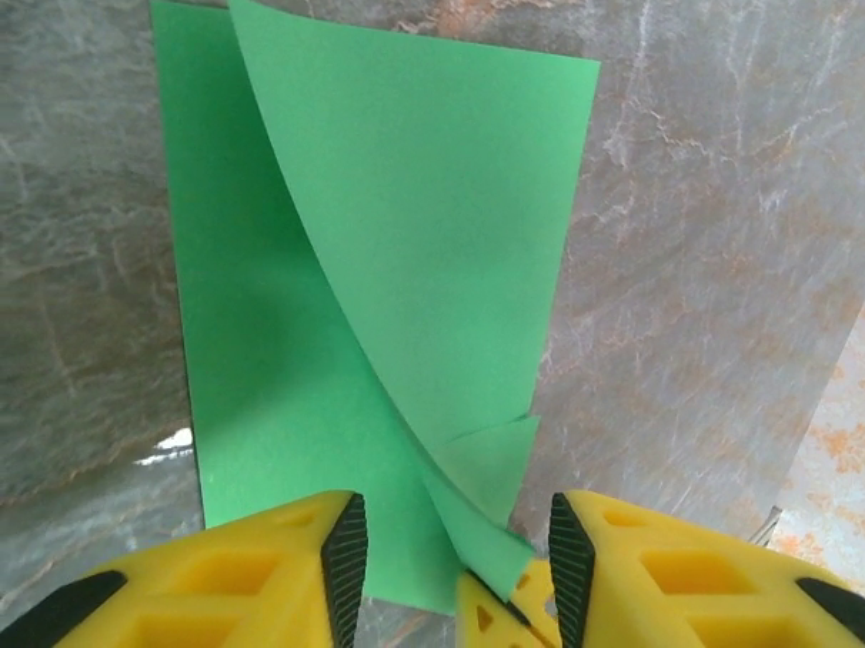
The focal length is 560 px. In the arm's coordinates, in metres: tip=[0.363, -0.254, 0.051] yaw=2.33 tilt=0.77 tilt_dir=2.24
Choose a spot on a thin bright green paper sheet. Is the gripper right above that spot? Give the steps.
Thin bright green paper sheet: at (373, 183)
Spot straight below the gripper: (332, 412)
Gap right in the image ≈ 0.015 m
Gap up in the image ≈ 0.045 m
Image right, in the arm's axes = (cos(yaw), sin(yaw)) = (cos(2.33), sin(2.33)) = (-0.688, 0.725)
Image up, in the arm's axes = (-sin(yaw), cos(yaw)) = (-0.725, -0.688)
Move = gap right × image right + gap up × image up = 0.015 × (-0.688, 0.725) + 0.045 × (-0.725, -0.688) = (-0.043, -0.020) m
Target = tip + move = (0.363, -0.254) + (-0.043, -0.020) = (0.320, -0.274) m
Distance to move = √((-0.043)² + (-0.020)²) = 0.047 m
Lined up (within 0.02 m)? 0.047 ≥ 0.02, so no
